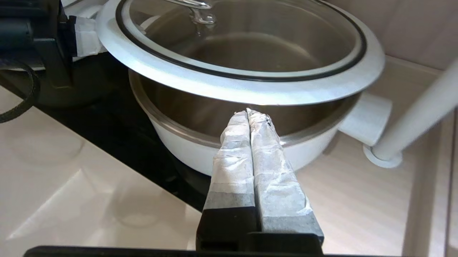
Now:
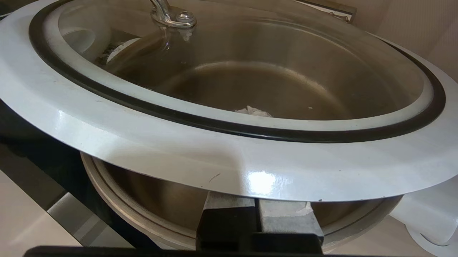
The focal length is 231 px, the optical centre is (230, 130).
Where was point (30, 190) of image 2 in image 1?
[83, 135]
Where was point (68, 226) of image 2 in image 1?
[117, 158]
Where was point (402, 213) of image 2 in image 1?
[351, 130]
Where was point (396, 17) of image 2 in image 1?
out of view
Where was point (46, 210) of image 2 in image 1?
[99, 148]
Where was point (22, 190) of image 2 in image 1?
[77, 136]
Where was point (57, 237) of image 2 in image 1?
[111, 165]
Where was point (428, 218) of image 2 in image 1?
[366, 131]
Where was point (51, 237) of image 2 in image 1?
[106, 165]
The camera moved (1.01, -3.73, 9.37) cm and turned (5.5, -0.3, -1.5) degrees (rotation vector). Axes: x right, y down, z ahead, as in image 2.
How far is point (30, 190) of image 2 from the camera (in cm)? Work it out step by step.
Same point in image 1: (83, 135)
Lens distortion: small
Corrected for the turn = (83, 135) rotated by (-5.5, 0.3, 1.5) degrees = (83, 153)
Parallax in x = 83 - 30 = 53 px
Pixels from centre = 83 - 230 = -147 px
Depth = (focal length · move right - pixels from centre · move ahead) / parallax = (231 · 1.01 - (-147) · 9.37) / 53 = (233.31 - (-1377.39)) / 53 = 1610.7 / 53 = 30.4 cm
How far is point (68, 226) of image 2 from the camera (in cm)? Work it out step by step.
Same point in image 1: (117, 158)
Lens distortion: small
Corrected for the turn = (117, 158) rotated by (-5.5, 0.3, 1.5) degrees = (116, 178)
Parallax in x = 116 - 68 = 48 px
Pixels from centre = 116 - 230 = -114 px
Depth = (focal length · move right - pixels from centre · move ahead) / parallax = (231 · 1.01 - (-114) · 9.37) / 48 = (233.31 - (-1068.18)) / 48 = 1301.49 / 48 = 27.1 cm
